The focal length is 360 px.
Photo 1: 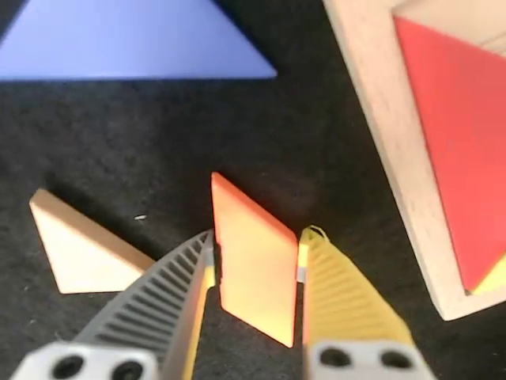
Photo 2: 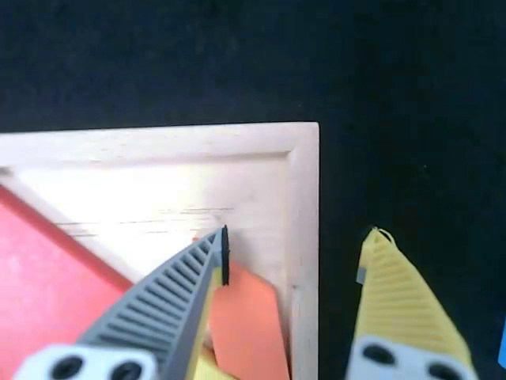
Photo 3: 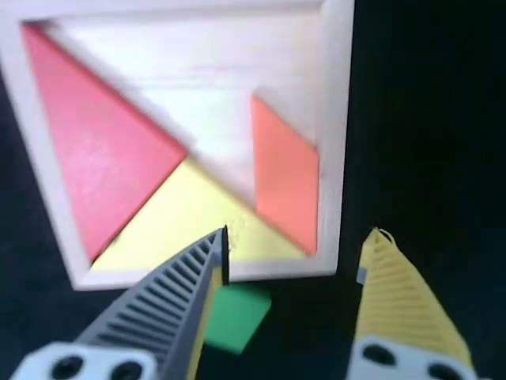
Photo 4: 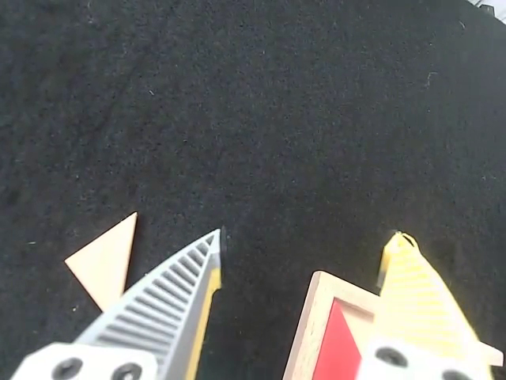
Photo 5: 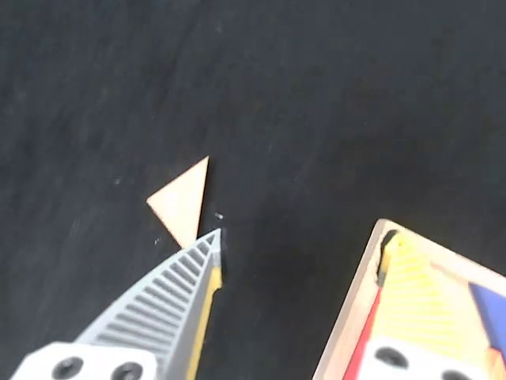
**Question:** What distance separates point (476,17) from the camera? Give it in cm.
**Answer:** Approximately 21.0 centimeters.

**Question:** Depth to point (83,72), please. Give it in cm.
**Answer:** Approximately 16.9 centimeters.

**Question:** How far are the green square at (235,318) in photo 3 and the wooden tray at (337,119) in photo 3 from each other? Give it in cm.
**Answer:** Approximately 10.9 centimeters.

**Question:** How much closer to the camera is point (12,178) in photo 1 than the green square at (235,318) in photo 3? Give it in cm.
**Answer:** 8.3 centimeters.

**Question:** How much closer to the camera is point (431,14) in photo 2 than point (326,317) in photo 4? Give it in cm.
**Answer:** 5.4 centimeters.

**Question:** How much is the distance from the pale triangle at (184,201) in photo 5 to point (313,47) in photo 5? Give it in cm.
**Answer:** Approximately 10.6 centimeters.

